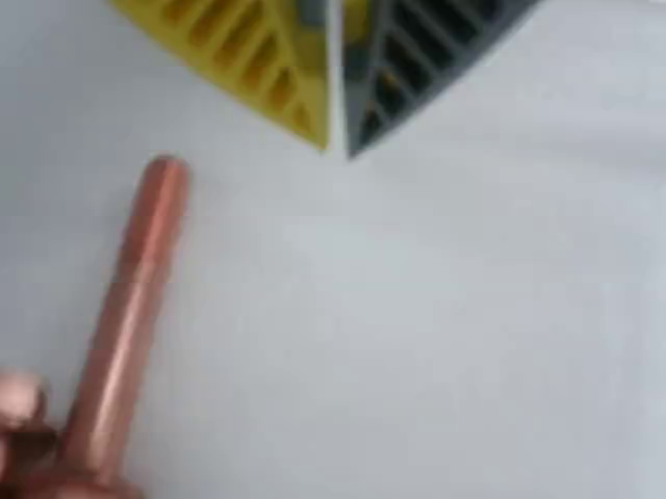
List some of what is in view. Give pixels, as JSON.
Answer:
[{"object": "copper bolt", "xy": [123, 323]}]

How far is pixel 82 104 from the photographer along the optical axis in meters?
0.178

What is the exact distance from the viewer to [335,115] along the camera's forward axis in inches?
7.08

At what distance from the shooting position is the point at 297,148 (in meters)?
0.184
